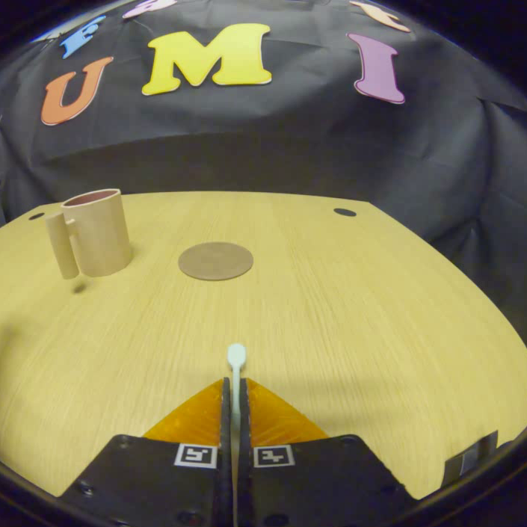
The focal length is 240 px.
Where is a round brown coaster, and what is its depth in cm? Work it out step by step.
Location: (215, 260)
Opposite edges: (179, 261), (253, 261)
Span in pixels = 253 - 179 = 74 px
Real span ≈ 8.7 cm
Depth = focal length * real span / span in pixels = 240 * 8.7 / 74 = 28.2 cm
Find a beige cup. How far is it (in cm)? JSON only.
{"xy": [89, 225], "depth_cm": 21.6}
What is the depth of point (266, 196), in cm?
53.3
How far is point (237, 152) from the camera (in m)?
0.52
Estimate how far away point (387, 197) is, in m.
0.53
